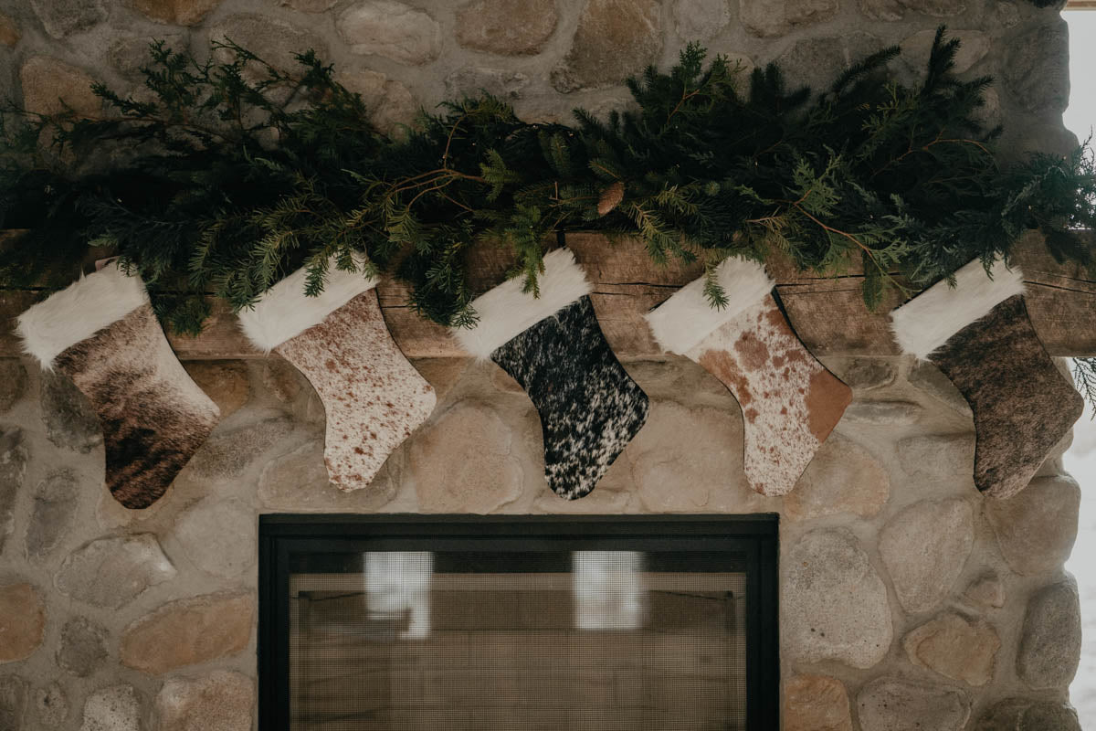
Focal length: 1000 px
A straight line from the river rock stone at (316, 487) to point (239, 483) would be 0.15 m long.
The distance from the camera to the brown and white spotted stocking at (124, 380) is 1.86 m.
The camera is separated from the white fur cuff at (521, 305) by 1.81 m.
A straight line from the white fur cuff at (521, 305) to the christmas stocking at (561, 372) would be 0.15 m long.
The christmas stocking at (561, 372) lies at roughly 1.86 m from the camera.
